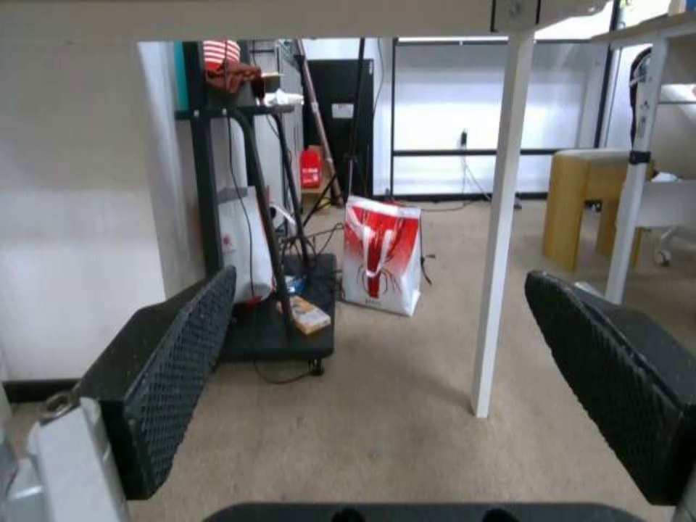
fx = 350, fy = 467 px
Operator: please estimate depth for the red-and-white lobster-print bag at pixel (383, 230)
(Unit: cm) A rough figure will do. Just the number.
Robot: 129
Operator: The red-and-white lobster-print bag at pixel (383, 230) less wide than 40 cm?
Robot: Yes.
